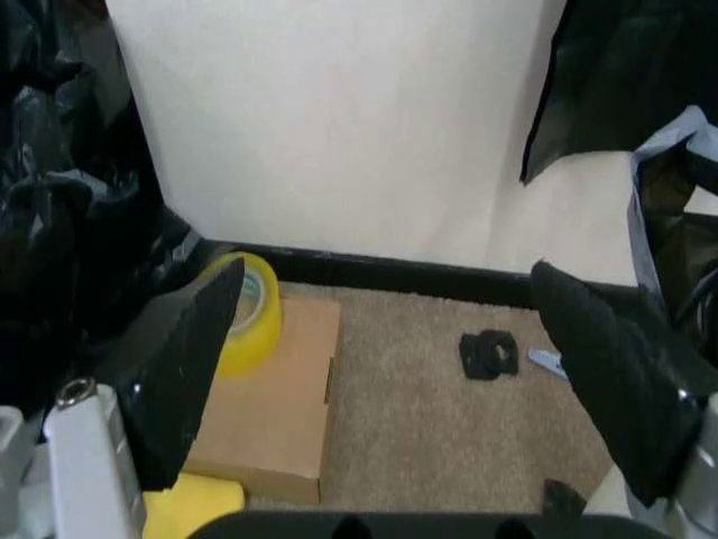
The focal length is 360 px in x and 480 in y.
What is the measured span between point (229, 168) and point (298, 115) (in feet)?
0.398

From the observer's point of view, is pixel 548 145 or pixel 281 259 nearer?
pixel 548 145

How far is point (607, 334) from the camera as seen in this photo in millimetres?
88

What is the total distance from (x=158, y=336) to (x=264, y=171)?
44.3 cm

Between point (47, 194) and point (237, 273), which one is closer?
point (237, 273)

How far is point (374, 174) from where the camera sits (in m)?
0.493

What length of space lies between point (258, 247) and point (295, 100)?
7.85 inches

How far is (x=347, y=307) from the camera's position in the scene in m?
0.580

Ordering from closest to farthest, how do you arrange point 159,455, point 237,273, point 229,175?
point 159,455
point 237,273
point 229,175

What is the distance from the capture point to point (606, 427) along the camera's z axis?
89mm

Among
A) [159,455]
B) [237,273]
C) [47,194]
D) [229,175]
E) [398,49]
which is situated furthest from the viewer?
[229,175]

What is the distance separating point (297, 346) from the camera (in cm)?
47.0

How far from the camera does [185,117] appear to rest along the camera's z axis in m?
0.466

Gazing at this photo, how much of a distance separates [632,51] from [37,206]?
0.577 m

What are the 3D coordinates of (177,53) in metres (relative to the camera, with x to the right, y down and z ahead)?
(-0.212, -0.194, 0.424)

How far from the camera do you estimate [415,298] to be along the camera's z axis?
59.2cm

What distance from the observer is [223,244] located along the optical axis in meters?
0.576

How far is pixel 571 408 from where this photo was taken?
507 mm

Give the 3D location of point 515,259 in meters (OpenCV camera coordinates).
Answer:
(0.239, -0.016, 0.552)

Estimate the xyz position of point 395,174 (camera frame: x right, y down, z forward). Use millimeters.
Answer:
(51, -100, 491)

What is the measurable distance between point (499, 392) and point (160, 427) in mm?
509

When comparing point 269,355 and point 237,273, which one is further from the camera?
point 269,355

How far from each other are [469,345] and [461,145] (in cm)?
22.3
